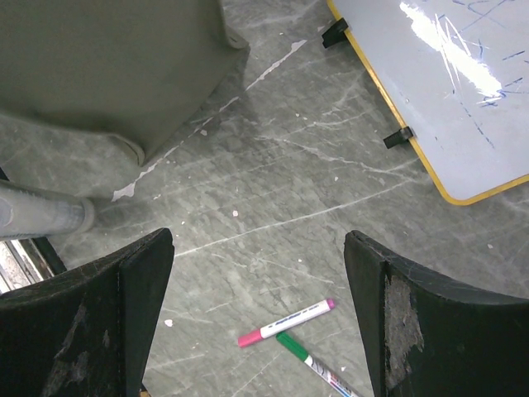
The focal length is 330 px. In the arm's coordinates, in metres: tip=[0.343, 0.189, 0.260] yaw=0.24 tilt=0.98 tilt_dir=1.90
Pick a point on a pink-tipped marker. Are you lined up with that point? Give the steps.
Pink-tipped marker: at (324, 306)
Going straight down, the gripper lands at: (292, 229)
Error right in the picture ≈ 0.038 m
Error up in the picture ≈ -0.088 m
Picture right, in the arm's axes = (cos(yaw), sin(yaw)) = (cos(0.24), sin(0.24)) = (0.971, 0.238)
Picture up, in the arm's axes = (-sin(yaw), cos(yaw)) = (-0.238, 0.971)
Move = error right * picture right + error up * picture up = 0.038 * (0.971, 0.238) + (-0.088) * (-0.238, 0.971) = (0.058, -0.076) m
Goal = tip + move = (0.343, 0.189) + (0.058, -0.076) = (0.401, 0.113) m
Distance to move = sqrt(0.058^2 + (-0.076)^2) = 0.096 m
Lined up (within 0.02 m)? 0.096 >= 0.02, so no
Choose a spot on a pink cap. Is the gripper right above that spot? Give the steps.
Pink cap: at (254, 337)
Going straight down, the gripper lands at: (292, 229)
Error right in the picture ≈ -0.044 m
Error up in the picture ≈ -0.126 m
Picture right, in the arm's axes = (cos(yaw), sin(yaw)) = (cos(0.24), sin(0.24)) = (0.971, 0.238)
Picture up, in the arm's axes = (-sin(yaw), cos(yaw)) = (-0.238, 0.971)
Move = error right * picture right + error up * picture up = -0.044 * (0.971, 0.238) + (-0.126) * (-0.238, 0.971) = (-0.013, -0.133) m
Goal = tip + move = (0.343, 0.189) + (-0.013, -0.133) = (0.330, 0.056) m
Distance to move = sqrt((-0.013)^2 + (-0.133)^2) = 0.134 m
Lined up (within 0.02 m)? 0.134 >= 0.02, so no
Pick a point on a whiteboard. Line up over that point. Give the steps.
Whiteboard: at (449, 59)
Going straight down, the gripper lands at: (292, 229)
Error right in the picture ≈ 0.164 m
Error up in the picture ≈ 0.175 m
Picture right, in the arm's axes = (cos(yaw), sin(yaw)) = (cos(0.24), sin(0.24)) = (0.971, 0.238)
Picture up, in the arm's axes = (-sin(yaw), cos(yaw)) = (-0.238, 0.971)
Move = error right * picture right + error up * picture up = 0.164 * (0.971, 0.238) + 0.175 * (-0.238, 0.971) = (0.118, 0.209) m
Goal = tip + move = (0.343, 0.189) + (0.118, 0.209) = (0.461, 0.398) m
Distance to move = sqrt(0.118^2 + 0.209^2) = 0.240 m
Lined up before moving (within 0.02 m)? 0.240 >= 0.02, so no
